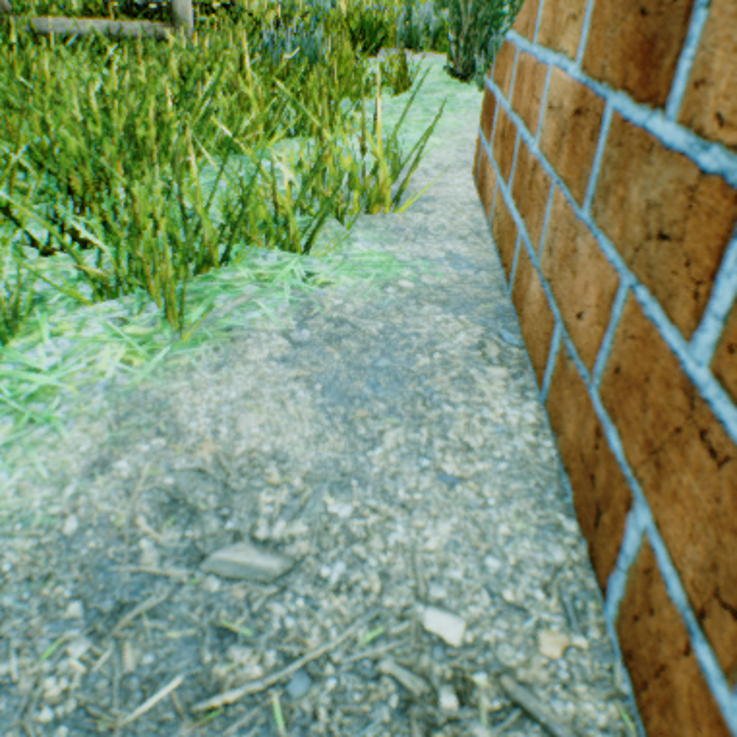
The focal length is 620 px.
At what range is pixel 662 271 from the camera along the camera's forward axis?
0.44 meters

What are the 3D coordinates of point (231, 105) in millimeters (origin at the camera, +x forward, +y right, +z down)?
(1492, -354, -680)

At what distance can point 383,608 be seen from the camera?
1.76 ft

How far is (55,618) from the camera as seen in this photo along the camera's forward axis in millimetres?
508

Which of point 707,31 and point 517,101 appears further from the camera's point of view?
point 517,101

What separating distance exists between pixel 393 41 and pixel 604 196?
12.5 feet

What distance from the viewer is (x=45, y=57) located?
5.39 feet

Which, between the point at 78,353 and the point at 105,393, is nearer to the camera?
the point at 105,393

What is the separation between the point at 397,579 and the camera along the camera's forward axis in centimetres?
56

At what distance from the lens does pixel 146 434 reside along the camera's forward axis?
0.68 m

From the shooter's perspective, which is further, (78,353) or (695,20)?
(78,353)

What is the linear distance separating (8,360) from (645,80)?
77cm

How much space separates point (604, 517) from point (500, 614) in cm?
12

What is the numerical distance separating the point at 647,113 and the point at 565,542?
38 cm

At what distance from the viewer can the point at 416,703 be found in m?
0.48

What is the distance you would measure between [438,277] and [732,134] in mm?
695

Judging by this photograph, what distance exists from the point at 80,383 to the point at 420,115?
1.74m

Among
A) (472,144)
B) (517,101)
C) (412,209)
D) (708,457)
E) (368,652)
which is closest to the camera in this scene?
(708,457)

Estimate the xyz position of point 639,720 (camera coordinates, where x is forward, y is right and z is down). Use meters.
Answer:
(0.47, 0.18, 0.23)

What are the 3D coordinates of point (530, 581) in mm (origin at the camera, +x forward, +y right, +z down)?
(569, 137, 175)

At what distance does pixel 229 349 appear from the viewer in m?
0.82

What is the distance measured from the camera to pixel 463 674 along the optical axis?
500mm

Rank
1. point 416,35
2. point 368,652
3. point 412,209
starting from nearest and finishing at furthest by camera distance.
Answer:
1. point 368,652
2. point 412,209
3. point 416,35
